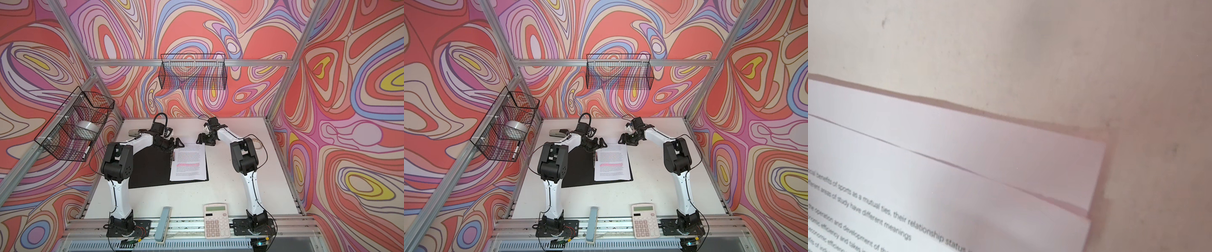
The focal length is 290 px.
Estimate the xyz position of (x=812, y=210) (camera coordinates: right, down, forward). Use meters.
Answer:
(-0.112, 0.044, 0.141)

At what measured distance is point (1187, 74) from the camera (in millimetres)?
86

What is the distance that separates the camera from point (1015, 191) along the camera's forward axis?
10.0 cm

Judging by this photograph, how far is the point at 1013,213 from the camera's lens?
100 millimetres

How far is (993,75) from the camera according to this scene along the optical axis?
4.10 inches

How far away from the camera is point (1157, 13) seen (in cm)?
8.9

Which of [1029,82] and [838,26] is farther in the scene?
[838,26]

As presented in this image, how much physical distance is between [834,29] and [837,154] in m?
0.058

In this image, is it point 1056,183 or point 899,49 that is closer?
point 1056,183

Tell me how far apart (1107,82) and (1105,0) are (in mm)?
22

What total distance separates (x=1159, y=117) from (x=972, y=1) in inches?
2.73

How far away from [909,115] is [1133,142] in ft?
0.270

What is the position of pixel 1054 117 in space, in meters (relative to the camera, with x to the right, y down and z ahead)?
(0.013, -0.002, 0.097)

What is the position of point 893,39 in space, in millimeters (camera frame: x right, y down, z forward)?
(-50, -34, 120)

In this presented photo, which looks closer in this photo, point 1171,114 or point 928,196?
point 1171,114

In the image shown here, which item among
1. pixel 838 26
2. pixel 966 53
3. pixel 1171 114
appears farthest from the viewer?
pixel 838 26

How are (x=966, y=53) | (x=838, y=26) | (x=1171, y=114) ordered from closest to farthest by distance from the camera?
(x=1171, y=114)
(x=966, y=53)
(x=838, y=26)

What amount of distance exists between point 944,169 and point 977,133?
0.020 meters

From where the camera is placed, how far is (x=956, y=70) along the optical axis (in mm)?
109

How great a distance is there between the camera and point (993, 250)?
0.337 feet

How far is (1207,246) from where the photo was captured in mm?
83

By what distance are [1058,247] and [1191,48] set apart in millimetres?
63

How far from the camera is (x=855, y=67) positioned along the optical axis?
0.128m
